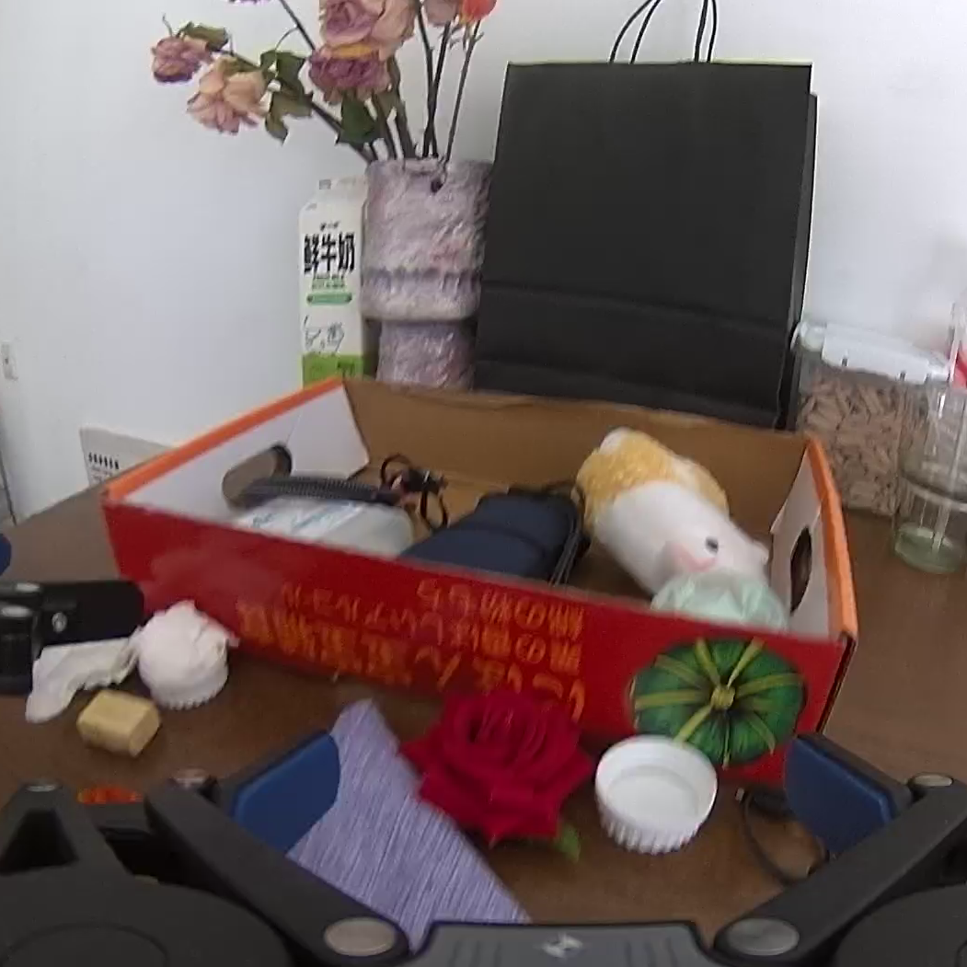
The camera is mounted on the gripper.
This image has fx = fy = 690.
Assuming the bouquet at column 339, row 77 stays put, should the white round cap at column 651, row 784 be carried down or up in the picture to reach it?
up

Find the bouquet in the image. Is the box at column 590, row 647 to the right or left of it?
right

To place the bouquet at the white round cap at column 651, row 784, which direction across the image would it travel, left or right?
right

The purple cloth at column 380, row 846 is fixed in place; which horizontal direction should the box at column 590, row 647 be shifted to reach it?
left

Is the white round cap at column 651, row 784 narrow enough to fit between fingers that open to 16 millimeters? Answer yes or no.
No

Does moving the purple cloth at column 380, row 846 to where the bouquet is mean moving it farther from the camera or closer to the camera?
farther

